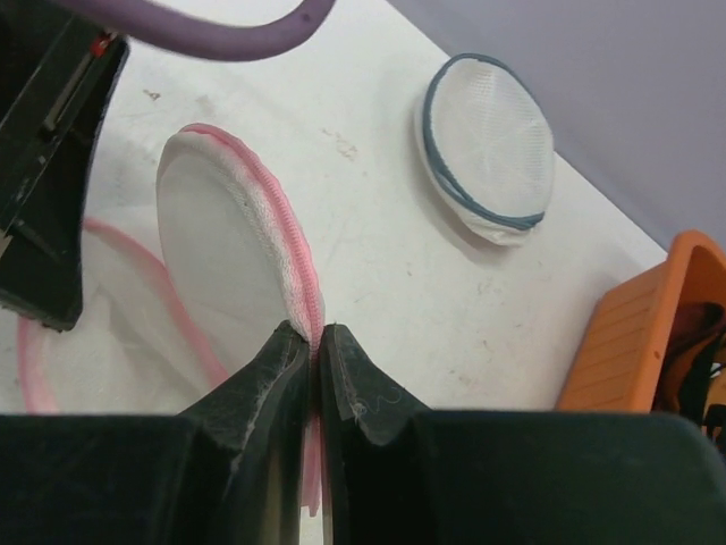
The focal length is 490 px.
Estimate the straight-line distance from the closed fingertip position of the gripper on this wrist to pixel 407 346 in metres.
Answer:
0.25

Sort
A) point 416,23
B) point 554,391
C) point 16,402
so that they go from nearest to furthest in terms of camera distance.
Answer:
point 16,402 < point 554,391 < point 416,23

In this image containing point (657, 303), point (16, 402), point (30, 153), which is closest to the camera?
point (30, 153)

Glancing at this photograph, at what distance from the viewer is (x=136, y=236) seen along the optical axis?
294 mm

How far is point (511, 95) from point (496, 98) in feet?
0.06

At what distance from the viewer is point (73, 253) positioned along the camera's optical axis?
0.19 meters

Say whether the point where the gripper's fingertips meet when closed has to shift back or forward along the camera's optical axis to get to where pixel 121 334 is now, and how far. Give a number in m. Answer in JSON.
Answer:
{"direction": "forward", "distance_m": 0.127}

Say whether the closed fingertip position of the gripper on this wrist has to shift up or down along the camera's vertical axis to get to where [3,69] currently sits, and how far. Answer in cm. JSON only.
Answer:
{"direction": "up", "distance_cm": 7.3}

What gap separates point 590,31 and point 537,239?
0.714ft

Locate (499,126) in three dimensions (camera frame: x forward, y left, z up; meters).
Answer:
(0.482, -0.130, 0.139)

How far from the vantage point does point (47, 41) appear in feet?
0.42

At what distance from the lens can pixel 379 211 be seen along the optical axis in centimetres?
41.8

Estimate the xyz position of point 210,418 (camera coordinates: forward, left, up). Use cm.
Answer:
(7.5, 2.4, -2.3)

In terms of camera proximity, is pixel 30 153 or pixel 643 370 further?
pixel 643 370

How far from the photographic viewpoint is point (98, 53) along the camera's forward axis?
14.8cm

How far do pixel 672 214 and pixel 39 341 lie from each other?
71.5 centimetres

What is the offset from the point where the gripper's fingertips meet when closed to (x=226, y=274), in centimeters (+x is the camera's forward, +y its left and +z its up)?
(2.0, 3.2, 1.7)

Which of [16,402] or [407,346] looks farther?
[407,346]

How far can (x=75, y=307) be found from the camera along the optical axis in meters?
0.20

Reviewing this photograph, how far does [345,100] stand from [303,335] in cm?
35.5

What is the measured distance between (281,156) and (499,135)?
0.22m

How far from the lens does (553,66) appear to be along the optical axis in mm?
560

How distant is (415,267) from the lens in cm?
42.0

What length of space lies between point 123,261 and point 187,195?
0.15 m

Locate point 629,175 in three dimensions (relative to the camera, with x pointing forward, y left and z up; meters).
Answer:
(0.640, -0.331, 0.121)

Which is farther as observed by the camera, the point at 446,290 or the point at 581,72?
the point at 581,72

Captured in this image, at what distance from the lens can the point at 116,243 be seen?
28.9 centimetres
